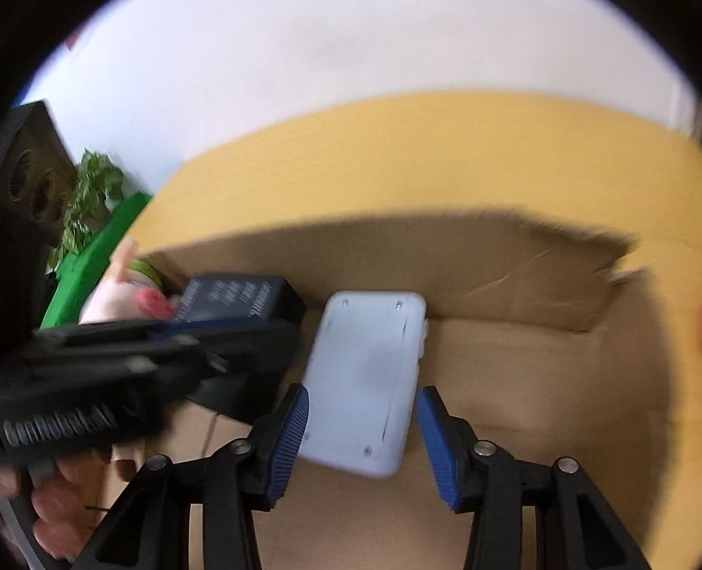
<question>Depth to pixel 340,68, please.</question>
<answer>approximately 479 millimeters</answer>
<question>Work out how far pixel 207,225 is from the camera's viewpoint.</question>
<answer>approximately 391 millimeters</answer>
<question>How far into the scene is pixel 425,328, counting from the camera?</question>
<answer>approximately 168 millimeters</answer>
